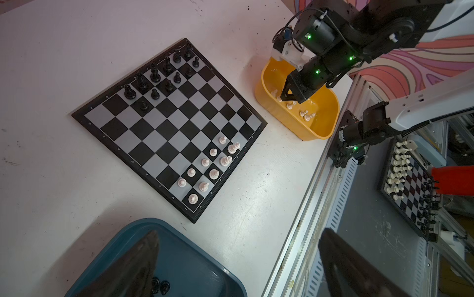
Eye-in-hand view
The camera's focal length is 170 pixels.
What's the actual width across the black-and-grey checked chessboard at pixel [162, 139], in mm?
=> 285mm
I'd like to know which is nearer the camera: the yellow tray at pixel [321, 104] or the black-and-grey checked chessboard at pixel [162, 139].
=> the black-and-grey checked chessboard
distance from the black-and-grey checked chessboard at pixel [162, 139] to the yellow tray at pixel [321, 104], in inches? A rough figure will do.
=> 19in
